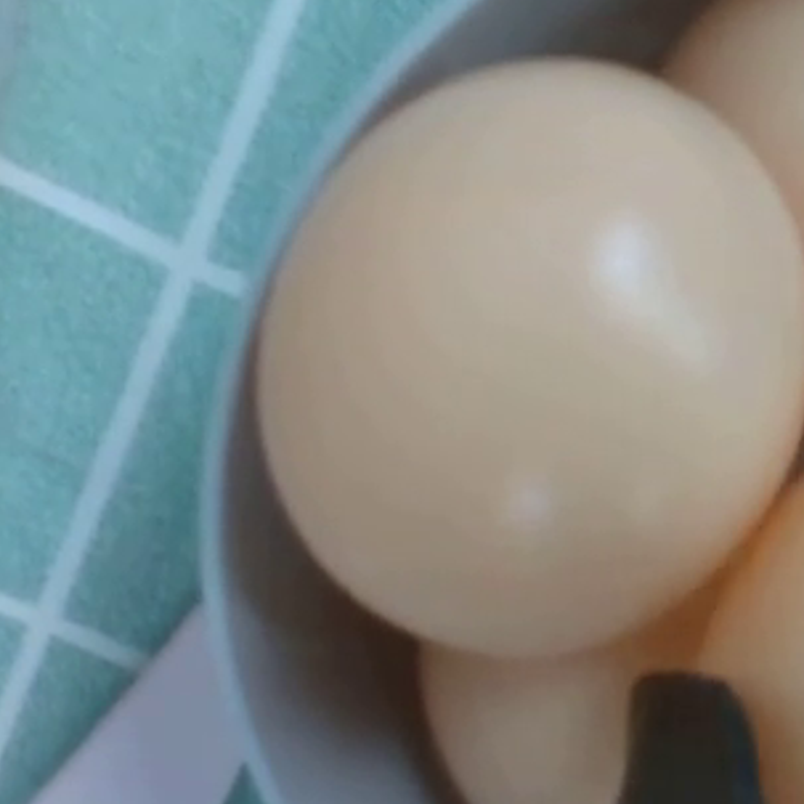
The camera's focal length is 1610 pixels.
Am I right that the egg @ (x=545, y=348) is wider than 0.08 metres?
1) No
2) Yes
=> 1
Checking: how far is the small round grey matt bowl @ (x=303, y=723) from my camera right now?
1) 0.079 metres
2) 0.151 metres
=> 2
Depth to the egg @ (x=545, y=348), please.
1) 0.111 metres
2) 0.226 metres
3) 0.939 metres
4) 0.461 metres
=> 1
